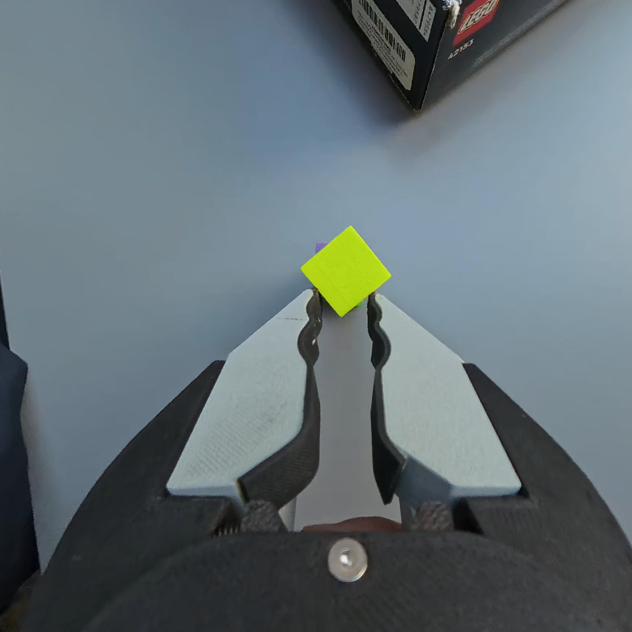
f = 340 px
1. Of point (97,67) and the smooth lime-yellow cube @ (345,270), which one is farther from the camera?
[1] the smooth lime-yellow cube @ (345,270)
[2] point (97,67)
[2]
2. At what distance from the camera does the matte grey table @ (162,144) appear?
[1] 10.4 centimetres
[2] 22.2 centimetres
[2]
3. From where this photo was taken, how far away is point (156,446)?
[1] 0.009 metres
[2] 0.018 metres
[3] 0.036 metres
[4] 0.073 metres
[4]
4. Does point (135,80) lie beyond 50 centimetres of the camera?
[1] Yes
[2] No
[2]
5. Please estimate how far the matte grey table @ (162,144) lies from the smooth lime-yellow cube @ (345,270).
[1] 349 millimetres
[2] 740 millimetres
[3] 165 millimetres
[3]
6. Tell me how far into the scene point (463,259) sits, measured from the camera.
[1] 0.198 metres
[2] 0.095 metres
[1]
